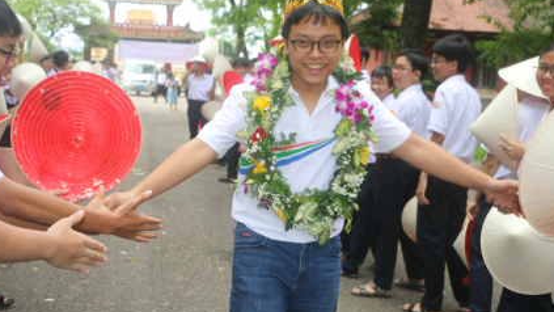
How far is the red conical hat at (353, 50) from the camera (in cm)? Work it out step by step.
Opposite edges: (348, 37), (361, 69)
True size ≈ 23.8 cm
Size in the image = √((361 - 348)² + (69 - 37)²) = 35 px
Focal length ≈ 590 px
Depth = focal length × true size / size in the image = 590 × 23.8 / 35 = 401.2 cm
